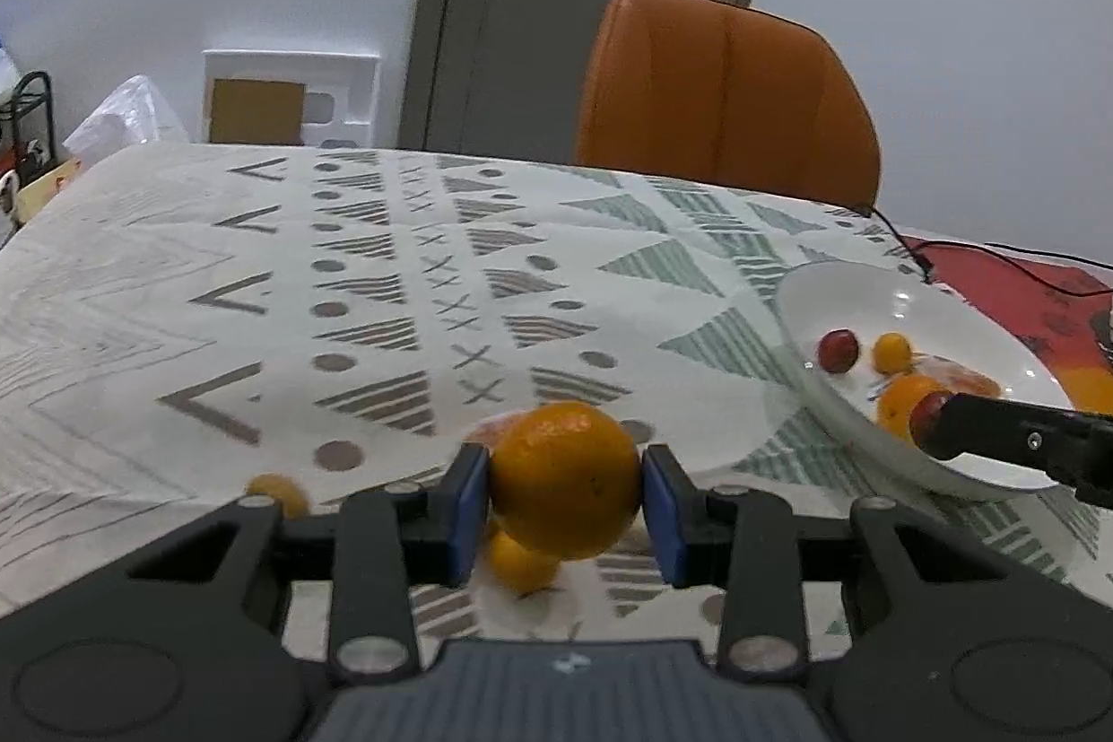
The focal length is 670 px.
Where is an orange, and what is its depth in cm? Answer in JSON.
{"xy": [569, 479], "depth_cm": 12.9}
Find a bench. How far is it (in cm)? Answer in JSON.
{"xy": [129, 330], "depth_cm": 26.3}
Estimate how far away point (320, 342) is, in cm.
28.6
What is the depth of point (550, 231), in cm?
43.4
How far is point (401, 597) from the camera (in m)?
0.07
